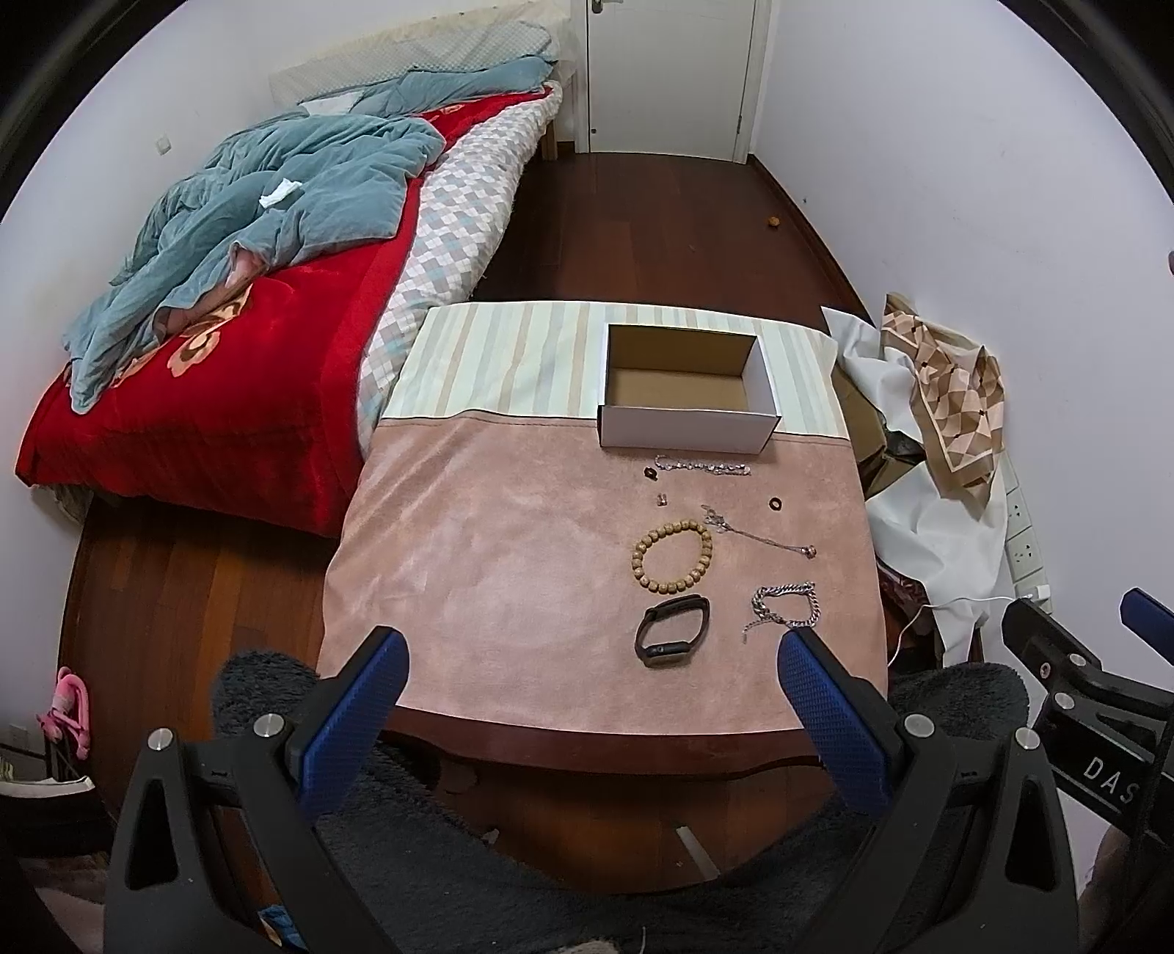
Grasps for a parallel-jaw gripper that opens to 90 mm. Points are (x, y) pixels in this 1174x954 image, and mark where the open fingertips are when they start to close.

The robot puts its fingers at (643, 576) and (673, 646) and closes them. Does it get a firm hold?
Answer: No

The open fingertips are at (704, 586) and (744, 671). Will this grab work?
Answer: No

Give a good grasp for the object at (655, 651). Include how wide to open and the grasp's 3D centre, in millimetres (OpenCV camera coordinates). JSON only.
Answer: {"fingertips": [[658, 594], [688, 665]], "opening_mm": 69, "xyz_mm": [72, 114, 378]}

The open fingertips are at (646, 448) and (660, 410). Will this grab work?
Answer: Yes

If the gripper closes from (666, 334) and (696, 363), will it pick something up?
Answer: Yes

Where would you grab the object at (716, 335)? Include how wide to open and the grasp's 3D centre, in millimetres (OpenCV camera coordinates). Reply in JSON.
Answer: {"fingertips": [[583, 368], [624, 372]], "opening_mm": 44, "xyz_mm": [14, -137, 468]}

